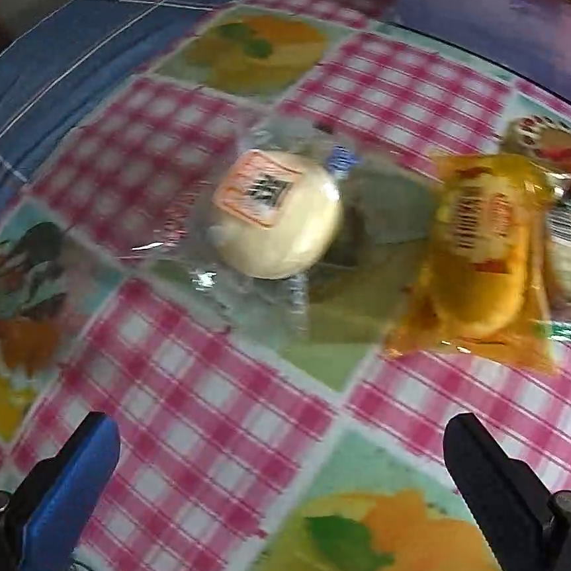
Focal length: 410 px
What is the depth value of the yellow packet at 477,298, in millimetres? Close to 139 millimetres.
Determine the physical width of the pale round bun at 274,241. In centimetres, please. That'd be about 5.4 centimetres.
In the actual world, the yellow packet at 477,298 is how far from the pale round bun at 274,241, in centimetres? Straight line: 8.1 centimetres.
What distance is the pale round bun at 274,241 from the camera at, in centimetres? I'd estimate 15.9 centimetres.
